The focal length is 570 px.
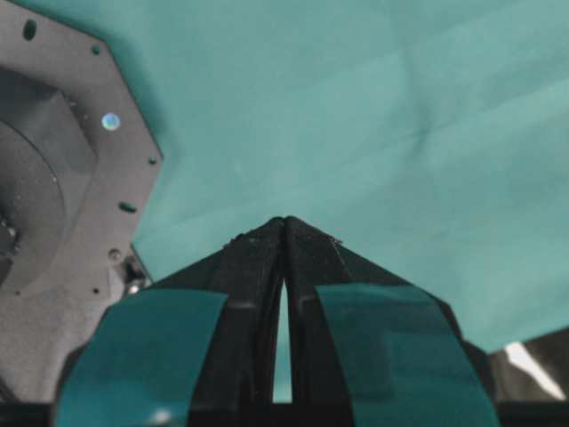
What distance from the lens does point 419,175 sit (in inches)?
17.57

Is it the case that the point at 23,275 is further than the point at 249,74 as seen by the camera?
No

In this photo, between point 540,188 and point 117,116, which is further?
point 540,188

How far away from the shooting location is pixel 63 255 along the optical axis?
418mm

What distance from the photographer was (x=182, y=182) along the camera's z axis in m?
0.429

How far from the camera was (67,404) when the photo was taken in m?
0.088

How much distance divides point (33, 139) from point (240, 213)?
16.4 centimetres

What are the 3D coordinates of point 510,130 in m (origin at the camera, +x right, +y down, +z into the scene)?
(0.182, -0.061, 0.436)

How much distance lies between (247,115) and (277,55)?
4.8cm

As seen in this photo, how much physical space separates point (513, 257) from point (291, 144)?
0.224 m

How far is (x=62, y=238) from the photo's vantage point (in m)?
0.377

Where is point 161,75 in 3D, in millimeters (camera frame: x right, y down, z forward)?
(-79, -93, 392)

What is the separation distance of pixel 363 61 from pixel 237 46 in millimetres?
90

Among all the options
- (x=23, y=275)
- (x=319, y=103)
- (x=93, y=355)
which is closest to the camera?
(x=93, y=355)

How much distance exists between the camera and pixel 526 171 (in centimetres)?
45.3

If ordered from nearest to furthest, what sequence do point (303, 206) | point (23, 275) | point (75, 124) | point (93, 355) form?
point (93, 355)
point (23, 275)
point (75, 124)
point (303, 206)

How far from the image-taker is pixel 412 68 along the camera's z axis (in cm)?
40.8

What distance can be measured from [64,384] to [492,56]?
1.301ft

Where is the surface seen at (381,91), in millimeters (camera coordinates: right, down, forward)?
(78, -86, 413)

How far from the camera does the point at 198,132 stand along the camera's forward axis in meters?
0.413

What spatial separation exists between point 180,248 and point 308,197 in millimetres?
299

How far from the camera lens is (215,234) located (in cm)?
45.2

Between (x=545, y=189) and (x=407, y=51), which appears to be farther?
(x=545, y=189)
